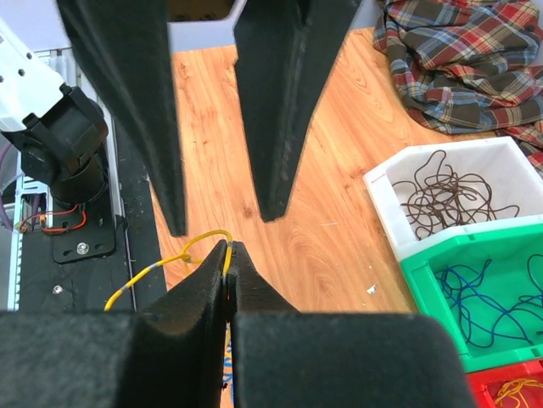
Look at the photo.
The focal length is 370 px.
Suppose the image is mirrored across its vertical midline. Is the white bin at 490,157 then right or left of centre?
left

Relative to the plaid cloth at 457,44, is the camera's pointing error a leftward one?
yes

